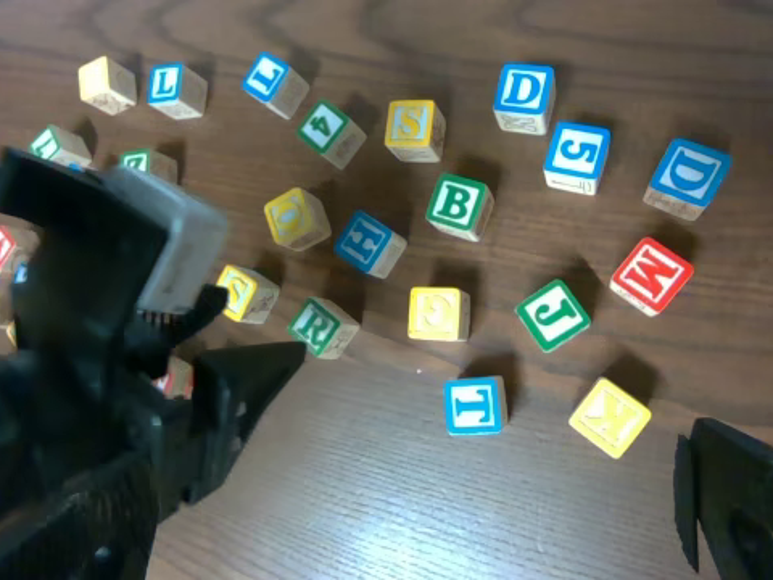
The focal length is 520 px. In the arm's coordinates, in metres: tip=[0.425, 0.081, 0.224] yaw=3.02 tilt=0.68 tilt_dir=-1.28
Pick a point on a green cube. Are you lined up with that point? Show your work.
Green cube: at (556, 319)
Spot straight below the gripper: (524, 415)
Offset right in the picture ≈ 0.022 m
Offset up in the picture ≈ 0.052 m
Picture right, in the arm's axes = (cos(yaw), sin(yaw)) = (cos(3.02), sin(3.02)) = (-0.993, 0.121)
Picture up, in the arm's axes = (-sin(yaw), cos(yaw)) = (-0.121, -0.993)
Move = offset right * picture right + offset up * picture up = 0.022 * (-0.993, 0.121) + 0.052 * (-0.121, -0.993) = (-0.028, -0.049) m
Target = tip + move = (0.425, 0.081) + (-0.028, -0.049) = (0.397, 0.032) m
Distance to move = sqrt((-0.028)^2 + (-0.049)^2) = 0.056 m
Lined up (within 0.02 m)? 0.056 >= 0.02, so no
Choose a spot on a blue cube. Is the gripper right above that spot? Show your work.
Blue cube: at (474, 395)
Spot straight below the gripper: (524, 415)
Offset right in the picture ≈ -0.025 m
Offset up in the picture ≈ 0.012 m
Picture right, in the arm's axes = (cos(yaw), sin(yaw)) = (cos(3.02), sin(3.02)) = (-0.993, 0.121)
Picture up, in the arm's axes = (-sin(yaw), cos(yaw)) = (-0.121, -0.993)
Move = offset right * picture right + offset up * picture up = -0.025 * (-0.993, 0.121) + 0.012 * (-0.121, -0.993) = (0.023, -0.015) m
Target = tip + move = (0.425, 0.081) + (0.023, -0.015) = (0.448, 0.066) m
Distance to move = sqrt(0.023^2 + (-0.015)^2) = 0.027 m
Lined up (within 0.02 m)? 0.027 >= 0.02, so no
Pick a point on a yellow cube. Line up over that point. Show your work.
Yellow cube: at (609, 418)
Spot straight below the gripper: (524, 415)
Offset right in the picture ≈ 0.046 m
Offset up in the picture ≈ 0.001 m
Picture right, in the arm's axes = (cos(yaw), sin(yaw)) = (cos(3.02), sin(3.02)) = (-0.993, 0.121)
Picture up, in the arm's axes = (-sin(yaw), cos(yaw)) = (-0.121, -0.993)
Move = offset right * picture right + offset up * picture up = 0.046 * (-0.993, 0.121) + 0.001 * (-0.121, -0.993) = (-0.046, 0.005) m
Target = tip + move = (0.425, 0.081) + (-0.046, 0.005) = (0.379, 0.086) m
Distance to move = sqrt((-0.046)^2 + 0.005^2) = 0.046 m
Already lined up (within 0.02 m)? 0.046 >= 0.02, so no
